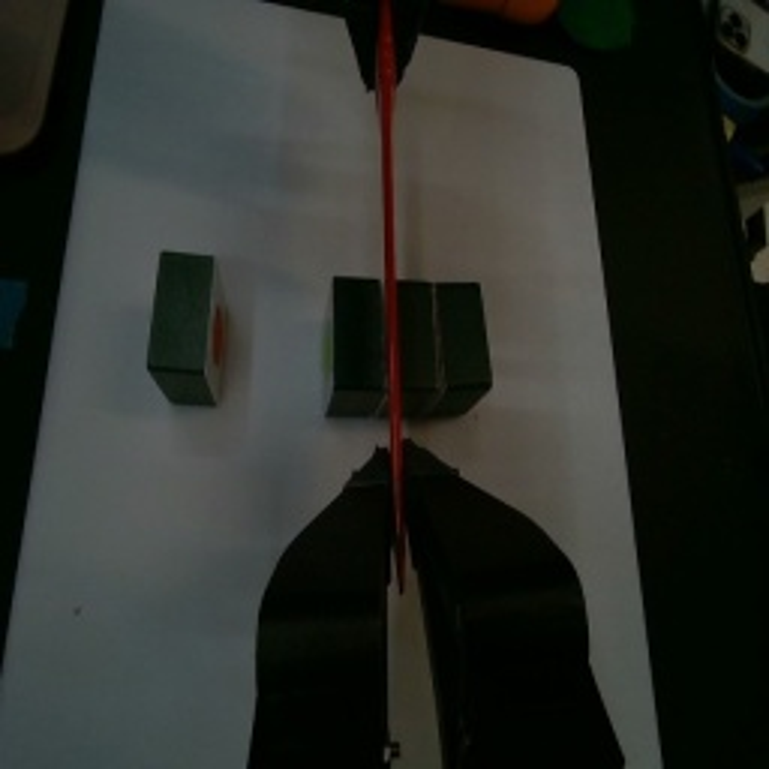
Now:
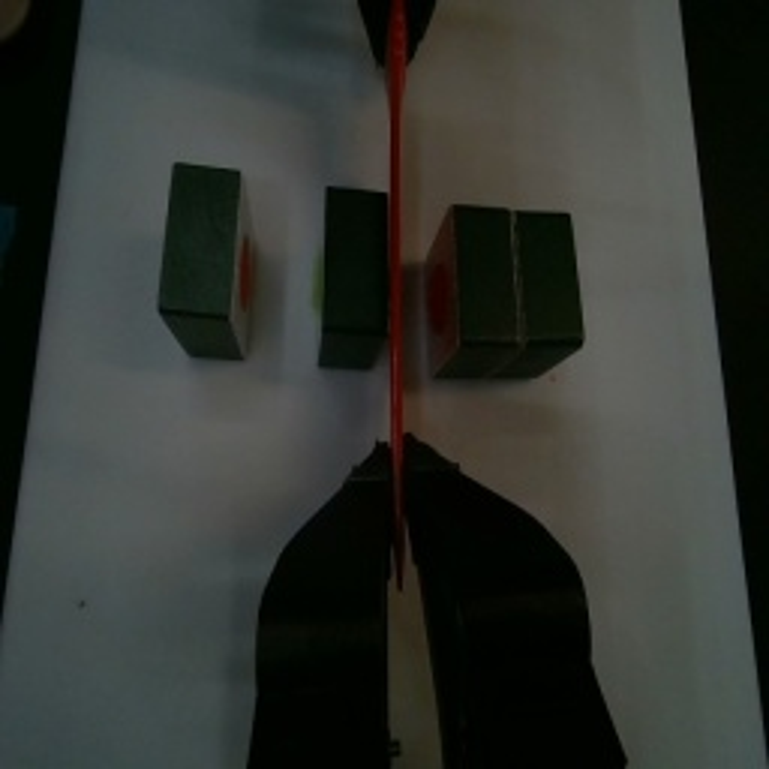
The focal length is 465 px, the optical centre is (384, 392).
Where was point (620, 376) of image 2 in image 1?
[534, 415]
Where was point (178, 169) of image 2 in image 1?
[164, 256]
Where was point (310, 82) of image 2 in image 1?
[274, 181]
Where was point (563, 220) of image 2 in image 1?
[474, 289]
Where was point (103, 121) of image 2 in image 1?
[102, 216]
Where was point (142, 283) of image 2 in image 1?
[132, 347]
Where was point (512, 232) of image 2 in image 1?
[433, 300]
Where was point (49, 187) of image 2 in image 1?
[56, 270]
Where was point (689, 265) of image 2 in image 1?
[591, 322]
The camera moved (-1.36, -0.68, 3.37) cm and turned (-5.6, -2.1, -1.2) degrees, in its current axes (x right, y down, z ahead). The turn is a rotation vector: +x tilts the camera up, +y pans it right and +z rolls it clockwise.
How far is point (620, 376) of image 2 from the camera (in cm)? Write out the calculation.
Same point in image 1: (534, 415)
Lens distortion: small
Corrected for the turn = (534, 415) rotated by (5.6, 2.1, 1.2) degrees = (553, 373)
Disparity in x = 553 - 620 = -67 px
Pixels from centre = 553 - 384 = 169 px
Depth = (focal length * move right - pixels from centre * move ahead) / disparity = (465 * (-1.36) - 169 * 3.37) / (-67) = (-632.4 - 569.53) / (-67) = -1201.93 / (-67) = 17.9 cm
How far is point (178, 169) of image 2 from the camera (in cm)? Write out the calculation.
Same point in image 1: (164, 256)
Lens distortion: small, but non-square pixels can throw off triangulation
Depth ~ 12.8 cm
